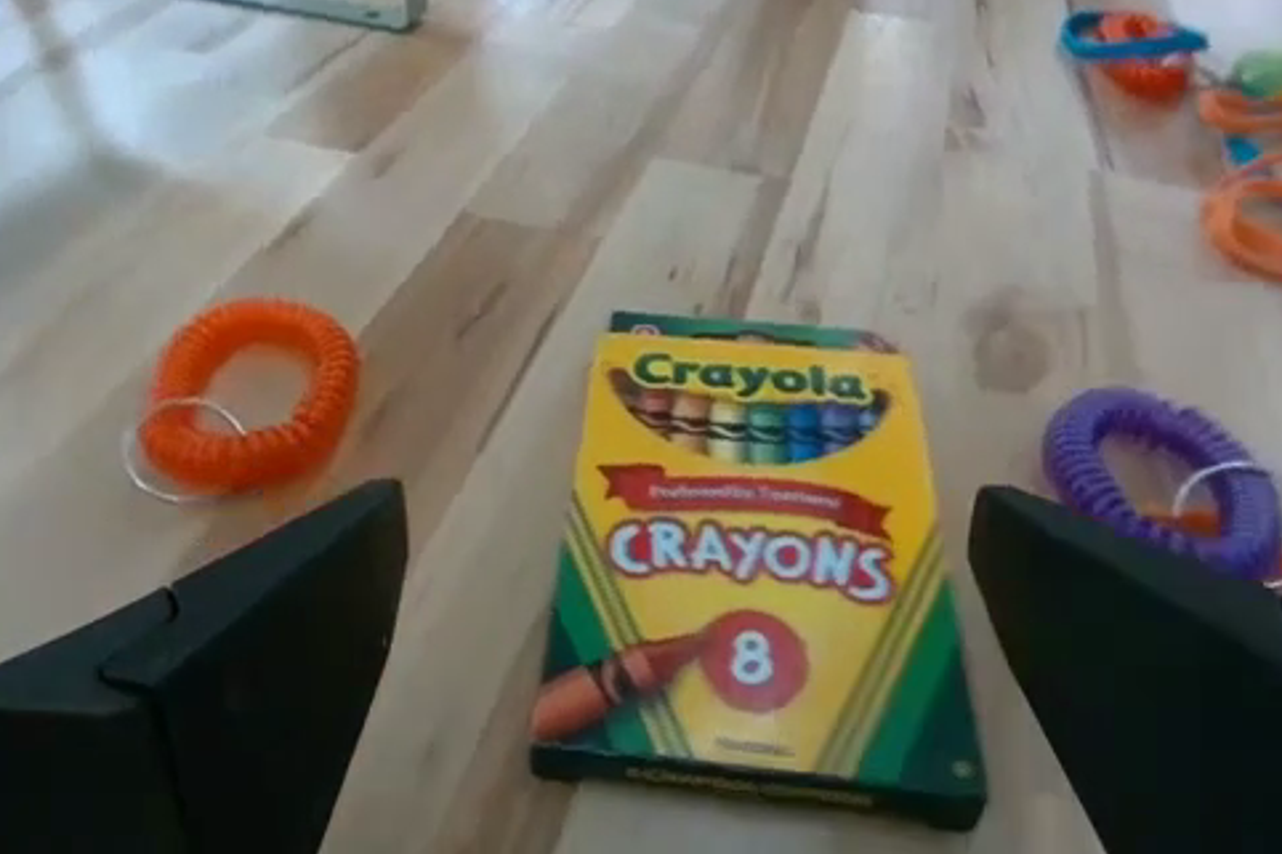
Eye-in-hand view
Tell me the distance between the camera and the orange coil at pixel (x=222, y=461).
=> The orange coil at pixel (x=222, y=461) sits about 17.3cm away.
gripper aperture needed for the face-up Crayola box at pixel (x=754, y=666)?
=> Something like 6.9cm.
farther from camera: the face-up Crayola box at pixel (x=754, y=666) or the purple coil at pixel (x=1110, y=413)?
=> The purple coil is farther.
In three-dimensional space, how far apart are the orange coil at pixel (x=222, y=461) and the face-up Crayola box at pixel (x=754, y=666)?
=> Straight line: 11.1cm.
